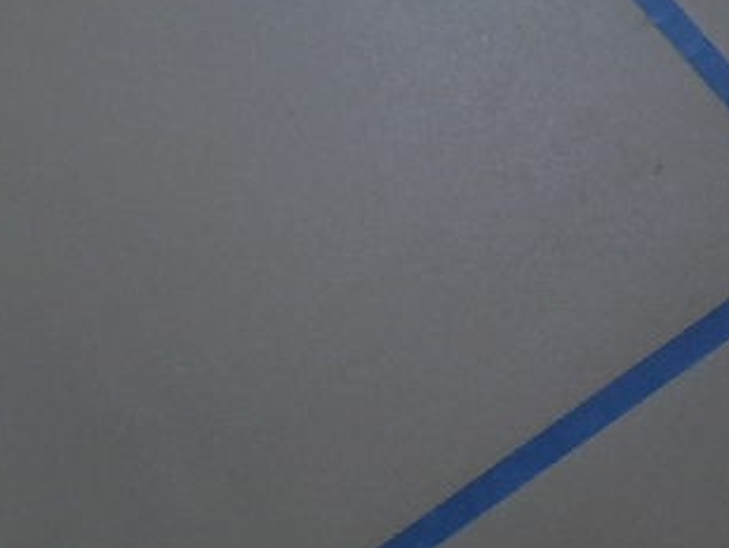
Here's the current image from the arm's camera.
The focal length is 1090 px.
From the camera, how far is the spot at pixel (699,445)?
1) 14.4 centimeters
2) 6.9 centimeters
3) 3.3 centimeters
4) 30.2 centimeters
4) 30.2 centimeters

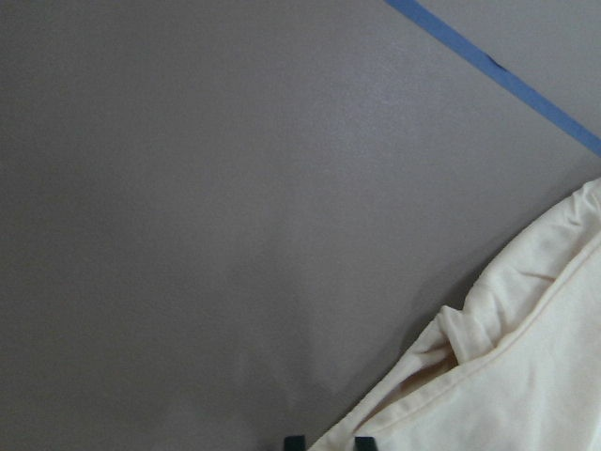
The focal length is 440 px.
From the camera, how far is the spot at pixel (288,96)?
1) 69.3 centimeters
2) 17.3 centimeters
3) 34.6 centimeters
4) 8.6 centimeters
2) 17.3 centimeters

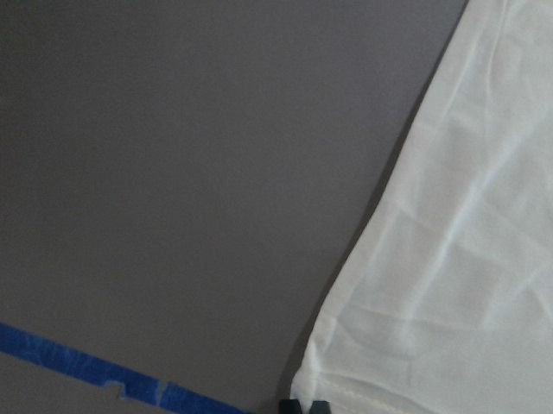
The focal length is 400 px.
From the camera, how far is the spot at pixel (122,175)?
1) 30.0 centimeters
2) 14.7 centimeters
2) 14.7 centimeters

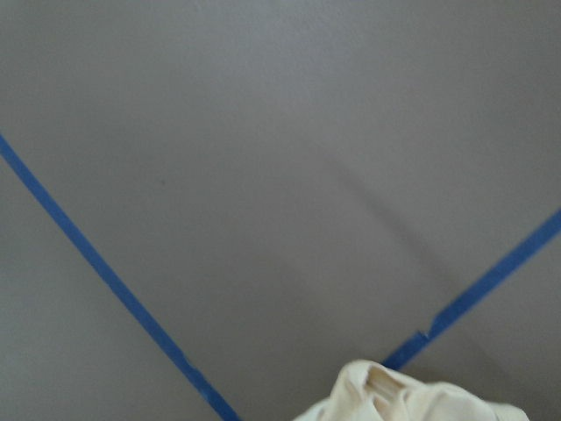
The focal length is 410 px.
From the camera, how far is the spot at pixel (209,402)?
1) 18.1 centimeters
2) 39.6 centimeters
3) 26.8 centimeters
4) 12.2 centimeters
3) 26.8 centimeters

